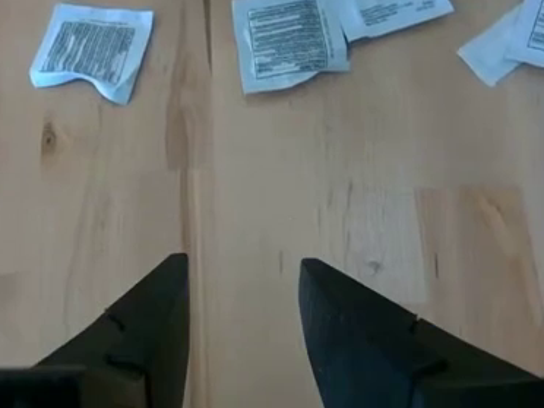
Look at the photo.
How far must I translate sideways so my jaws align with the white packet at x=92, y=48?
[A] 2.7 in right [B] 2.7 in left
[B] 2.7 in left

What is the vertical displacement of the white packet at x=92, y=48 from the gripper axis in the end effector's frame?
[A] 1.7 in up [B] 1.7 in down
[A] 1.7 in up

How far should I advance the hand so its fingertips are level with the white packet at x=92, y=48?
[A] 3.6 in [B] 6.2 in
[B] 6.2 in

